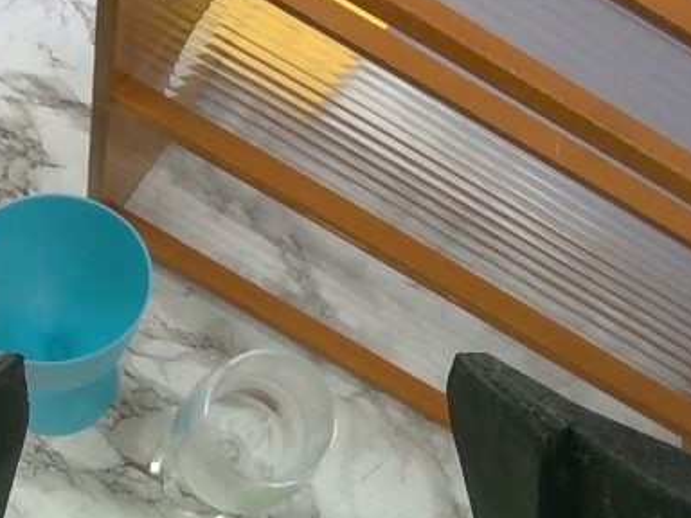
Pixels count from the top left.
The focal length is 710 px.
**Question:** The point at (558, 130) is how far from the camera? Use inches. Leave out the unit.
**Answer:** 17.9

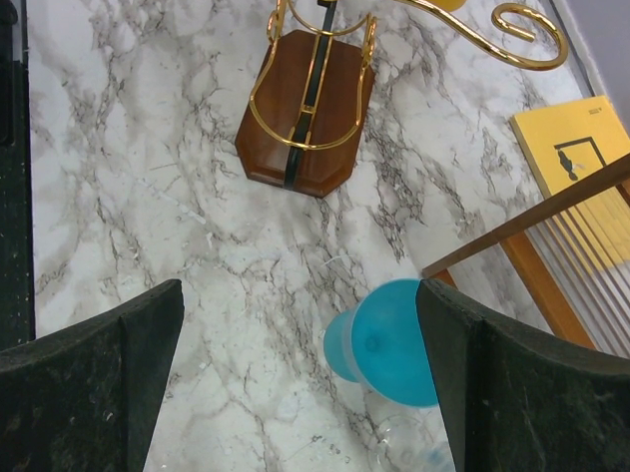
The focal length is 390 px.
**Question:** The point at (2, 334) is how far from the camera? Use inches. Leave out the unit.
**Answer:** 14.6

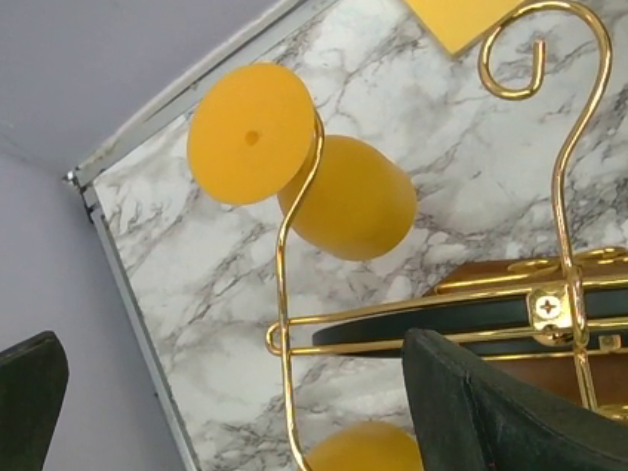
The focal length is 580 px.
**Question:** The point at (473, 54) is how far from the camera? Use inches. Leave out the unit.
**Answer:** 21.2

